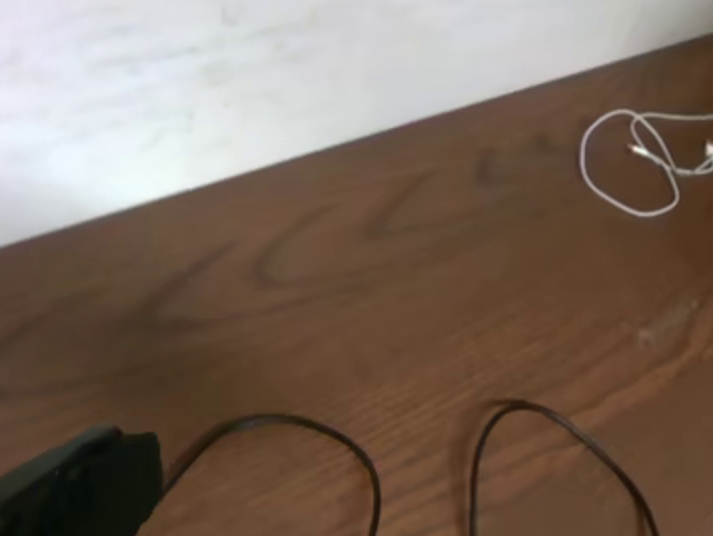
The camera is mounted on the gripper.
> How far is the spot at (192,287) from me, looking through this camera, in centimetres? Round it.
approx. 52 centimetres
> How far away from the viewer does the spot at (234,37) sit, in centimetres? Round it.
approx. 48 centimetres
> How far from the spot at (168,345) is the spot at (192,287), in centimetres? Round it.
approx. 5 centimetres
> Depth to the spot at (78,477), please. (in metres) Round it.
approx. 0.08 metres
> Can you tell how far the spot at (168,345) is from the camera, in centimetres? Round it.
approx. 49 centimetres
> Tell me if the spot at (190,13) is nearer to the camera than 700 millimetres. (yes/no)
yes
